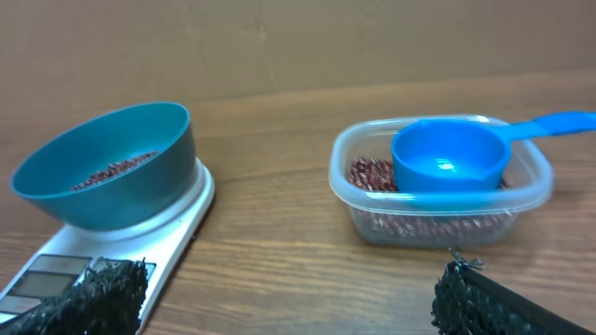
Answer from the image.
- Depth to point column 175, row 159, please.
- Approx. 280 millimetres.
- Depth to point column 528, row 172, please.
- Approx. 226 millimetres.
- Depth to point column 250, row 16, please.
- Approx. 535 millimetres.
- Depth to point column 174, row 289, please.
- Approx. 267 millimetres.
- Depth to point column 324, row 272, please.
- Approx. 258 millimetres.
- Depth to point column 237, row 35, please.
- Approx. 558 millimetres.
